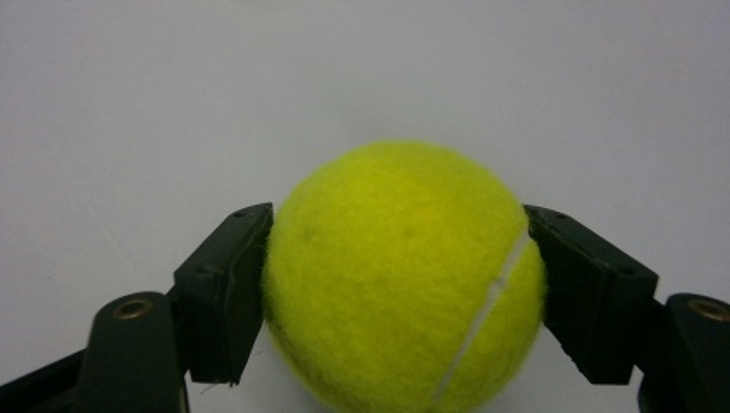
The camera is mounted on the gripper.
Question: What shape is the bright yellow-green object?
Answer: It is round, like a sphere.

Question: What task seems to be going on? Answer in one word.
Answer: Grasping

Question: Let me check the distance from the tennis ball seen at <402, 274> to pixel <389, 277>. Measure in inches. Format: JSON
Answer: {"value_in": 0.1}

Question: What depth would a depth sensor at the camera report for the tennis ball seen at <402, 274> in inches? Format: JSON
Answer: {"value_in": 2.6}

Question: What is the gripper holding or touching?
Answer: A tennis ball.

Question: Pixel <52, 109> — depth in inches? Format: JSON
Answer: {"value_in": 6.5}

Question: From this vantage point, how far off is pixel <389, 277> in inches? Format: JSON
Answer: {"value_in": 2.7}

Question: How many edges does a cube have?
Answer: A cube has 12 edges.

